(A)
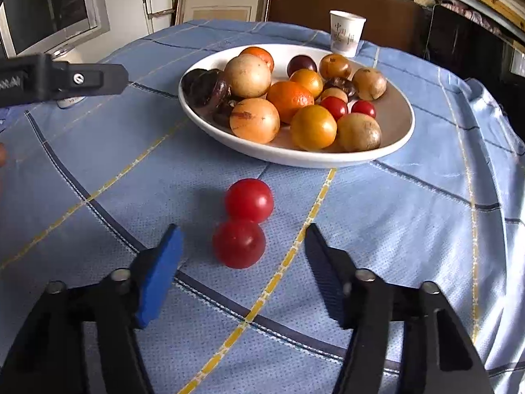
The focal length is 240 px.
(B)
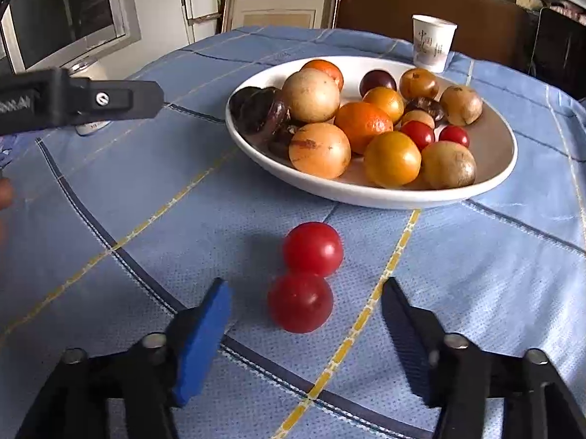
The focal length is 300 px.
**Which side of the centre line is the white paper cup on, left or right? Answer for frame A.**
Right.

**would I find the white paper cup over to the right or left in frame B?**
Right.

